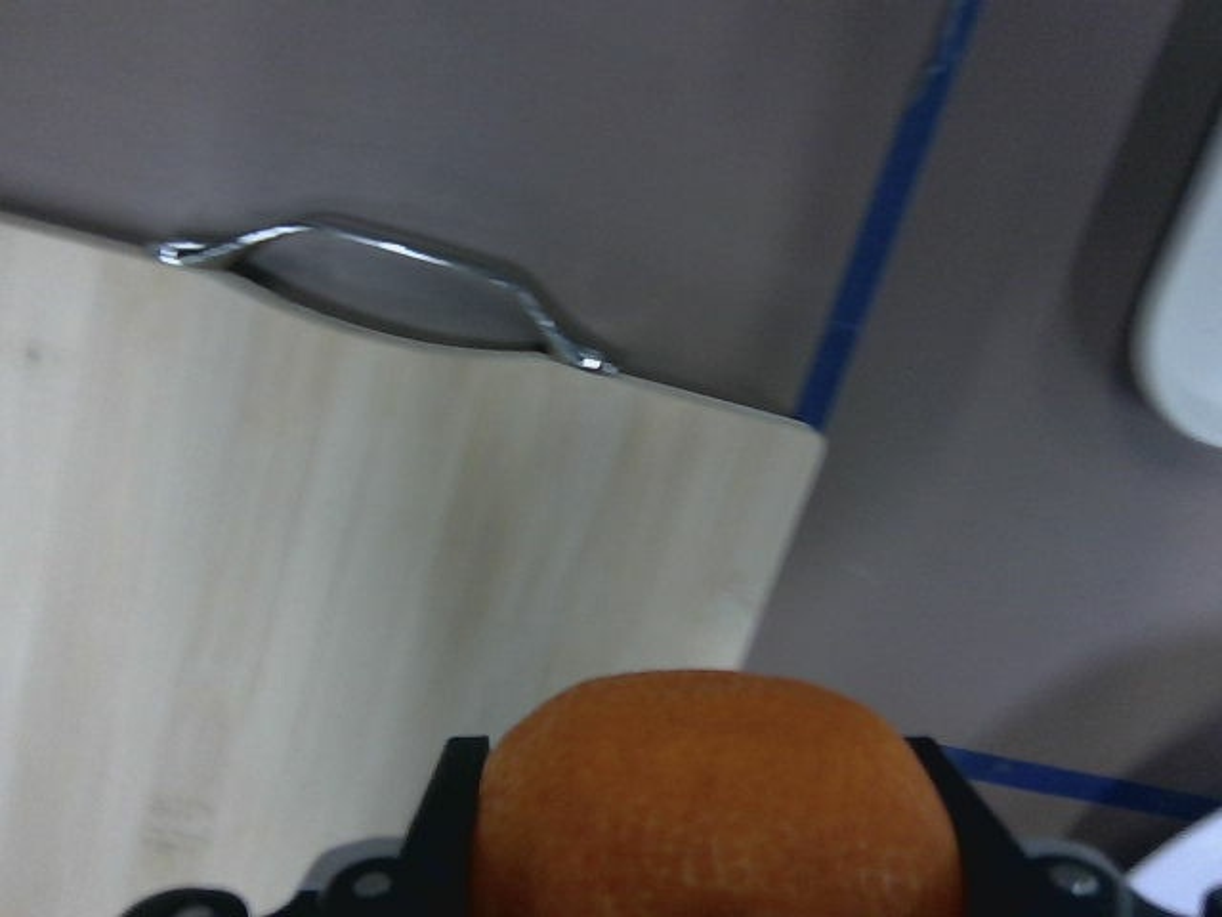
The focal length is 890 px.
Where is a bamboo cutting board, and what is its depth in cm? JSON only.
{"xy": [308, 549], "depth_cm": 23.9}
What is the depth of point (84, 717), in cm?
24.7
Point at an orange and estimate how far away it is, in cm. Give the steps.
Pixel: (655, 793)
Endpoints: (482, 793), (936, 793)
Apparent span = 936 − 482 = 454 px
Physical span ≈ 6.8 cm
Distance = focal length × physical span / apparent span = 890 × 6.8 / 454 = 13.3 cm
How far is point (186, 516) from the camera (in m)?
0.233
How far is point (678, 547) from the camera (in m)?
0.249
